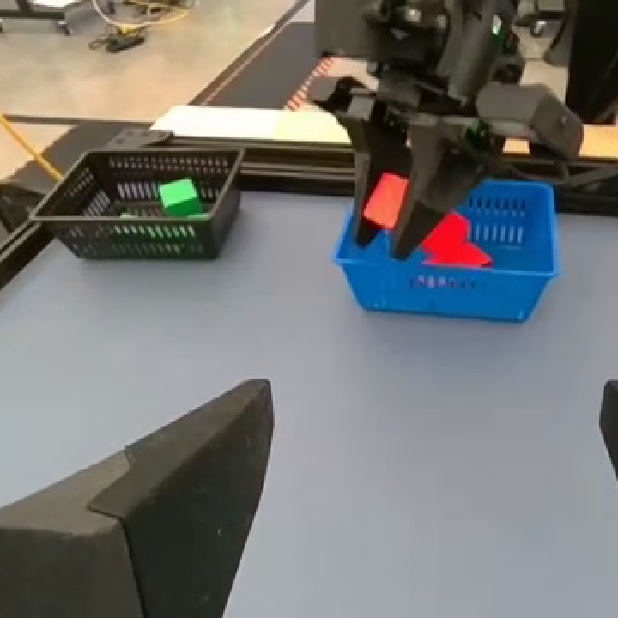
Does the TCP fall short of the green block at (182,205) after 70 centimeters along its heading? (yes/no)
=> no
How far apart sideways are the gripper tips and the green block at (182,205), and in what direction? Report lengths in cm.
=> 19.2 left
